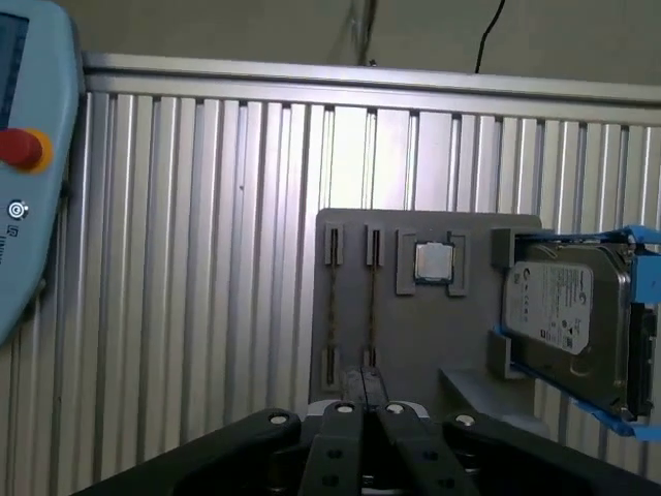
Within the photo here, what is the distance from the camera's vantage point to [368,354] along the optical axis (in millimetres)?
358

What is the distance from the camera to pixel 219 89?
0.373 m

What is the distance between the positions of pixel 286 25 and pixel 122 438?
3.472 feet

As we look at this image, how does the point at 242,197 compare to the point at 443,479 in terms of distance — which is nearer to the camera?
the point at 443,479

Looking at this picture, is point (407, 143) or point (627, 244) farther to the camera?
point (407, 143)

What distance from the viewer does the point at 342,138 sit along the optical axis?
1.230 ft

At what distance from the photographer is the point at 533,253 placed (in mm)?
319

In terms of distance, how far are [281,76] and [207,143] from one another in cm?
9.1

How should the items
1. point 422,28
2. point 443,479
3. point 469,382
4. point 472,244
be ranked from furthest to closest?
point 422,28 > point 472,244 > point 469,382 > point 443,479

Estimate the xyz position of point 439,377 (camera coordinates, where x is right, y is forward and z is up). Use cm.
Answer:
(9.9, 37.2, -11.5)

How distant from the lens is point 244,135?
376 mm

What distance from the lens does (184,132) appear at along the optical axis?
1.222 feet

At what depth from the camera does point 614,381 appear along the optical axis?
0.760 feet

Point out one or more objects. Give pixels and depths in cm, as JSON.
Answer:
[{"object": "gray parts tray", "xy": [413, 331], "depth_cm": 37.1}]

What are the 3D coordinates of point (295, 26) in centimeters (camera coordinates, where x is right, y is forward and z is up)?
(-9.4, 108.7, 60.5)

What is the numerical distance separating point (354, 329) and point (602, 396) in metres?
0.191

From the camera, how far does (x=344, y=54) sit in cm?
109.2

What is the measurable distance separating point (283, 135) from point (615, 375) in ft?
1.009
